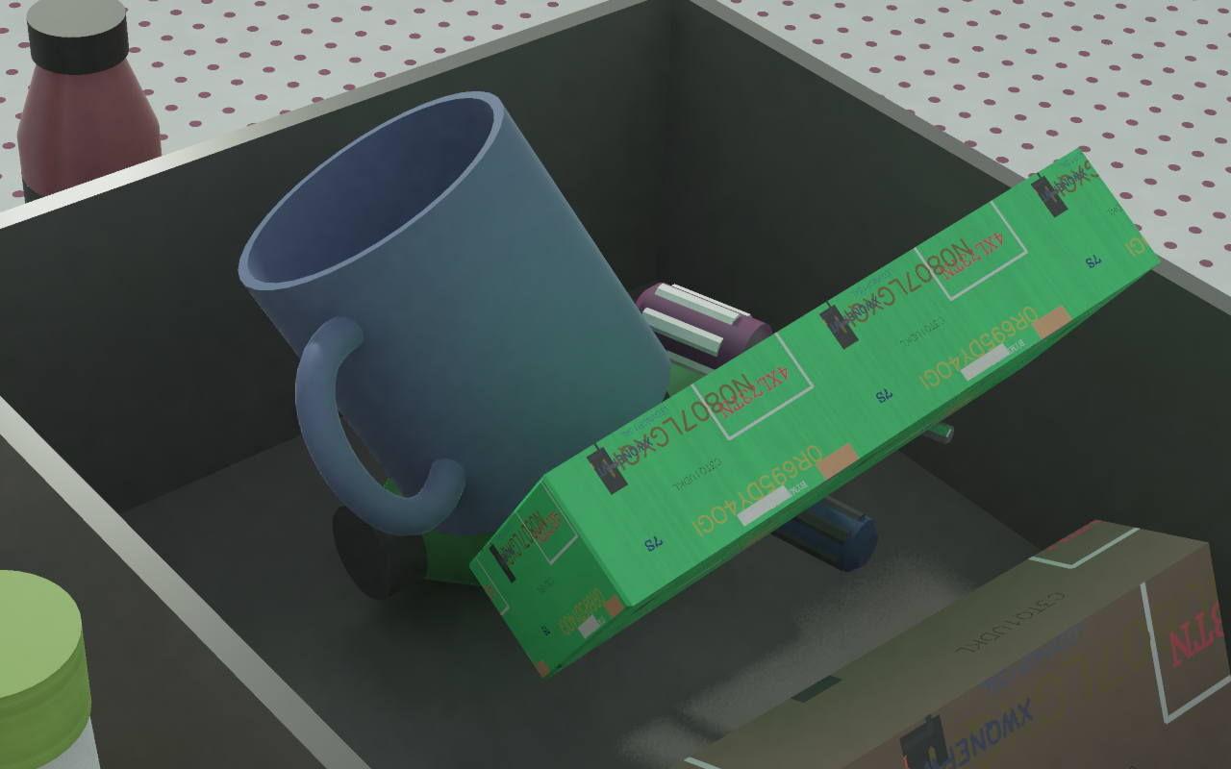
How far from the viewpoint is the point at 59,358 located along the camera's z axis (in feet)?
2.279

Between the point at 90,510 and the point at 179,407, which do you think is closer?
the point at 90,510

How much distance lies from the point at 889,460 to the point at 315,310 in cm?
24.7

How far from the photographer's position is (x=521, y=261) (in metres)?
0.607

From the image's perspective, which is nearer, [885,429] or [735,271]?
[885,429]

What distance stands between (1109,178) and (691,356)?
1952 millimetres

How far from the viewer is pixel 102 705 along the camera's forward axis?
598 mm

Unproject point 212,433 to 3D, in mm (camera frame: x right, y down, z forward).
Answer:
(-128, 15, 751)

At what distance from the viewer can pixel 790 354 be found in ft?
1.822

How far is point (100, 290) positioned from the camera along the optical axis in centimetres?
69.2

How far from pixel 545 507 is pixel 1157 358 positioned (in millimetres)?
224

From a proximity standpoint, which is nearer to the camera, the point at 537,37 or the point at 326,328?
the point at 326,328

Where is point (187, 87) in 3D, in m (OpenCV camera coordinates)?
(-0.475, -0.329, 2.618)

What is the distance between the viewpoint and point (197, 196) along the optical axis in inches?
27.51

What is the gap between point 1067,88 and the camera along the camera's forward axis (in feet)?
8.858

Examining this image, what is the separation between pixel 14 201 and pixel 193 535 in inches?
69.58

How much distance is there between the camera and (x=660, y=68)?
2.640 ft
